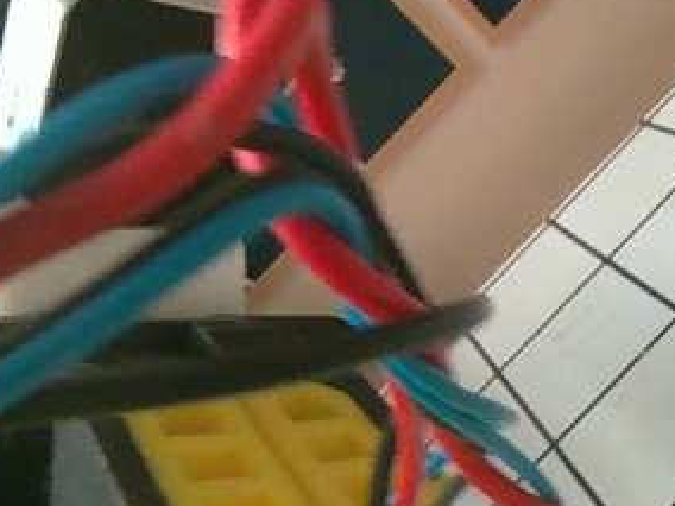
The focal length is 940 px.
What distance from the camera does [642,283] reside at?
542mm

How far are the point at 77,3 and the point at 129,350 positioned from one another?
5.9 cm

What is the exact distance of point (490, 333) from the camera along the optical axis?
2.099 ft

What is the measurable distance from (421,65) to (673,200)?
0.779 feet

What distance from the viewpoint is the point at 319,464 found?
142 millimetres

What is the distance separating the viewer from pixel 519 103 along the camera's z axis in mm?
740

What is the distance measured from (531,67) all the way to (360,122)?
0.469ft

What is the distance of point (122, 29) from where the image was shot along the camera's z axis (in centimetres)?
15.8

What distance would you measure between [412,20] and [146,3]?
22.90 inches

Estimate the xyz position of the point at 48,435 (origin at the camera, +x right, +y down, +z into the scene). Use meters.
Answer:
(-0.048, 0.030, 0.161)

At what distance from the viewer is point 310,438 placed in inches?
5.87

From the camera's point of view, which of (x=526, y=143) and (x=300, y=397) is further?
(x=526, y=143)

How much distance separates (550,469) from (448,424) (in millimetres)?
408

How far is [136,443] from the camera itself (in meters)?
0.14

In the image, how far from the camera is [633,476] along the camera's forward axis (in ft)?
1.44

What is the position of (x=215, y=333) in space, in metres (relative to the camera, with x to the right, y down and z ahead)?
(-0.022, 0.014, 0.171)

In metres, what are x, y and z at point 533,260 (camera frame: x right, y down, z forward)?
(0.141, 0.005, 0.665)

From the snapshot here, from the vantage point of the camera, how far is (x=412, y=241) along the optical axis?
756 mm

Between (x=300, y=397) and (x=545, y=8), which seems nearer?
(x=300, y=397)

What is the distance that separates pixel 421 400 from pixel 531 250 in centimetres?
58.7
